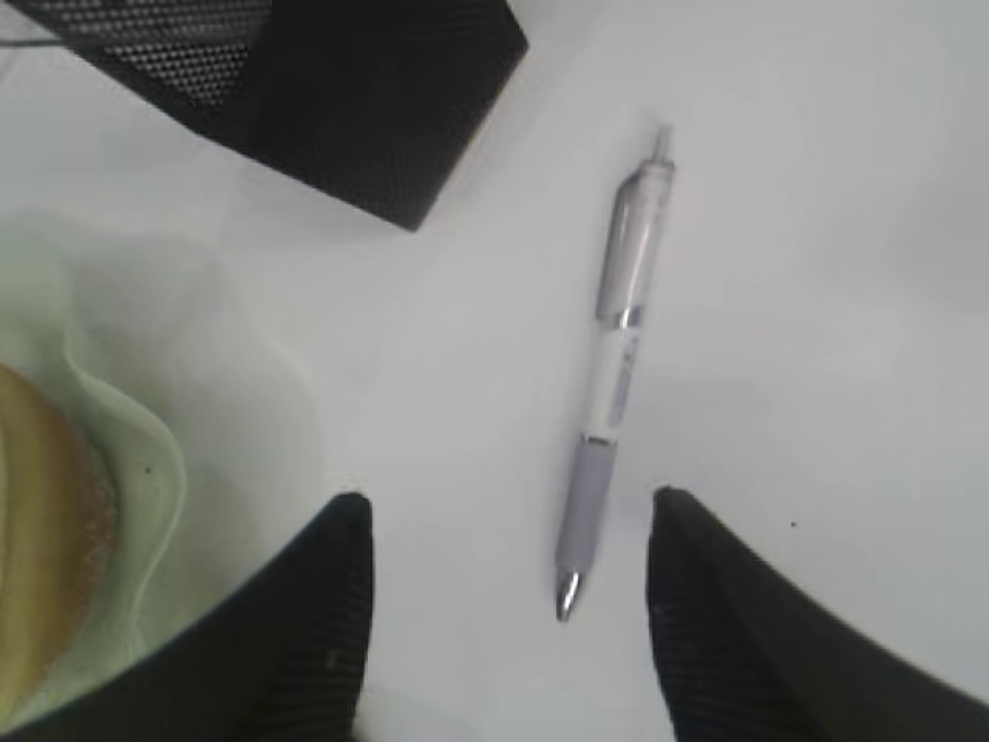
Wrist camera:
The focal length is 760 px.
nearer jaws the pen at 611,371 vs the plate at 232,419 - The pen.
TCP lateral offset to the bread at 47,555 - 137 mm to the left.
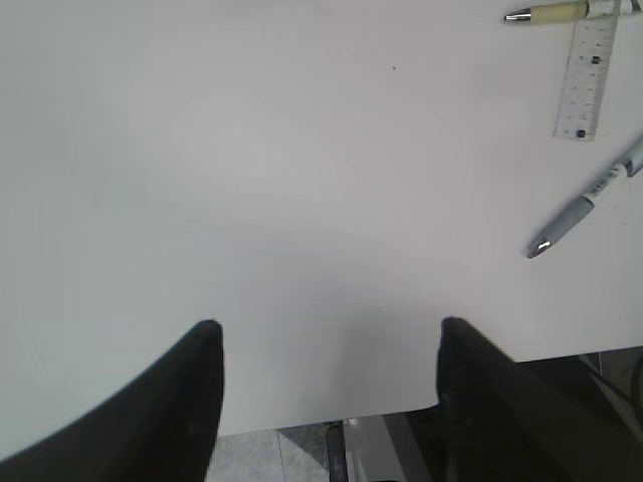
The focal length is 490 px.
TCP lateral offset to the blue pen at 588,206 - 180 mm to the right.
